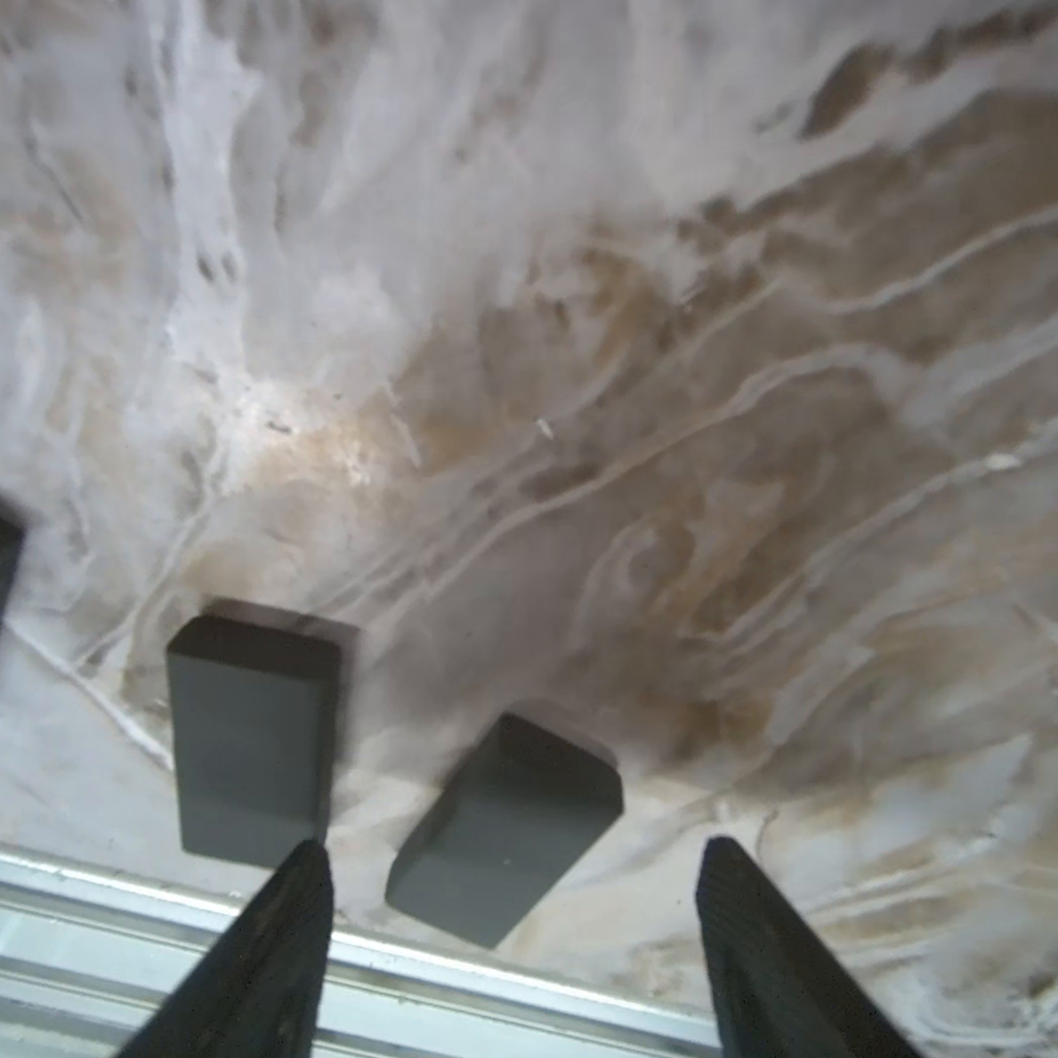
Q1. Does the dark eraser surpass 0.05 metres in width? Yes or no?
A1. No

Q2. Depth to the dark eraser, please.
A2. About 0.10 metres from the camera.

